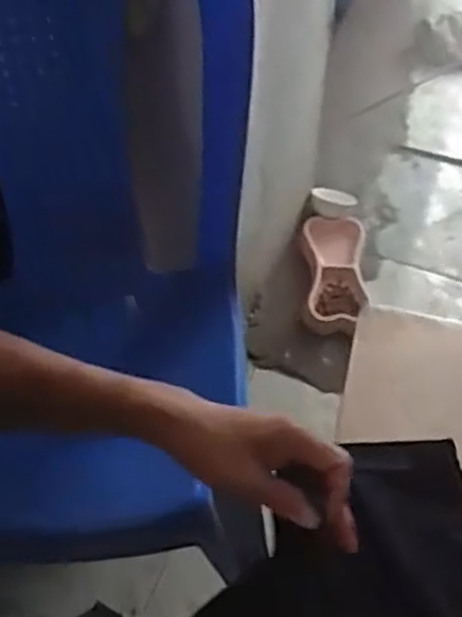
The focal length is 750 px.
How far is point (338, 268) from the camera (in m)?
1.327
